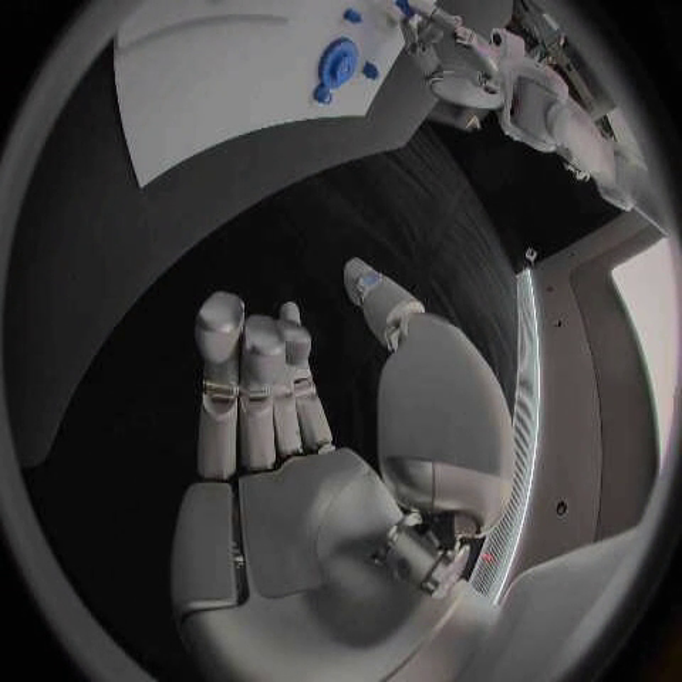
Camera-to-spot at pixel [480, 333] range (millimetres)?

1088 millimeters

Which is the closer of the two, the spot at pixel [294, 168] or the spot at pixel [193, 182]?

the spot at pixel [193, 182]

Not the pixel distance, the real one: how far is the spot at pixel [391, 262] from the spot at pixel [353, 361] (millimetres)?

462 millimeters

